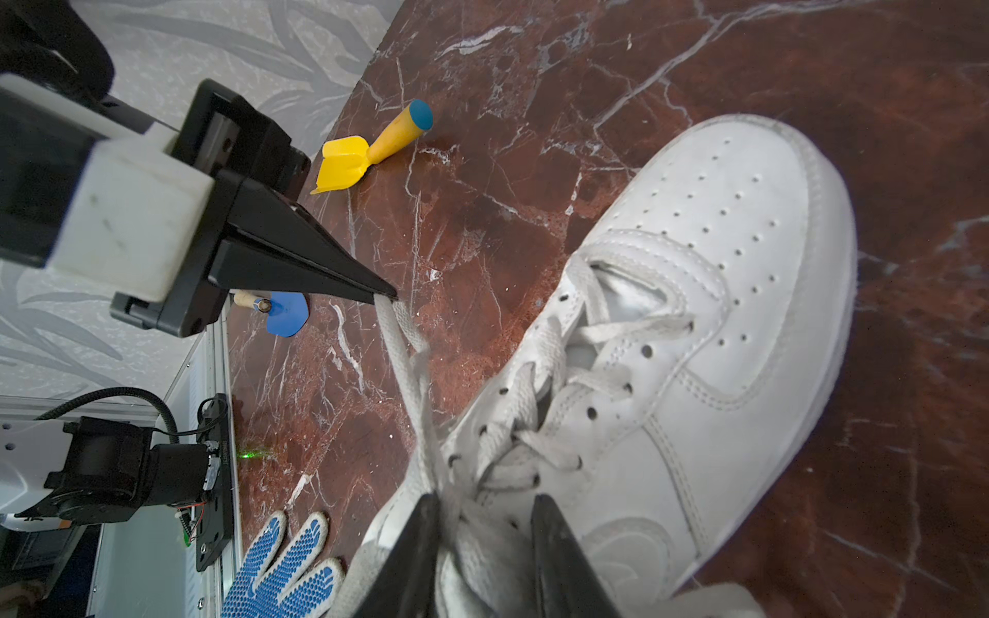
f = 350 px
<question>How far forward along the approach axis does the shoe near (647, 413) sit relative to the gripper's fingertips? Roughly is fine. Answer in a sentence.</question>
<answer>Depth-wise, along the approach, the shoe near (647, 413) lies in front of the fingers by 19 mm.</answer>
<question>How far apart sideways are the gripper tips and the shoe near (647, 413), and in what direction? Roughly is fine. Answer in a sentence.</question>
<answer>To line the gripper up with the shoe near (647, 413), it needs to move 51 mm right.</answer>
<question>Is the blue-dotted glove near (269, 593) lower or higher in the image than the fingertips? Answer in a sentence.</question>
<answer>In the image, the blue-dotted glove near (269, 593) appears lower than the fingertips.</answer>
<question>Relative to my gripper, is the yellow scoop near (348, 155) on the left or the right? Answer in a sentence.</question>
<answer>To bring the tool in line with the yellow scoop near (348, 155), nudge it left.</answer>
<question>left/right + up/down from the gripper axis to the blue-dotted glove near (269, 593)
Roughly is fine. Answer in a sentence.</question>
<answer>Aligning the claw with the blue-dotted glove near (269, 593) in the gripper frame takes 184 mm left and 257 mm down.</answer>
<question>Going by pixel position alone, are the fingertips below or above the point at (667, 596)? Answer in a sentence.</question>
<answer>The fingertips appear above the point at (667, 596) in the image.</answer>
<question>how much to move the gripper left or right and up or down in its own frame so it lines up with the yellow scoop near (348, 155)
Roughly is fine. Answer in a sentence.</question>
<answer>To line the gripper up with the yellow scoop near (348, 155) in its own frame, it should move 155 mm left and 56 mm up.</answer>
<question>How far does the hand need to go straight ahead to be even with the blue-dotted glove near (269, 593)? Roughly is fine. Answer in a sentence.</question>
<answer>To be level with the blue-dotted glove near (269, 593), the gripper must still advance 109 mm.</answer>
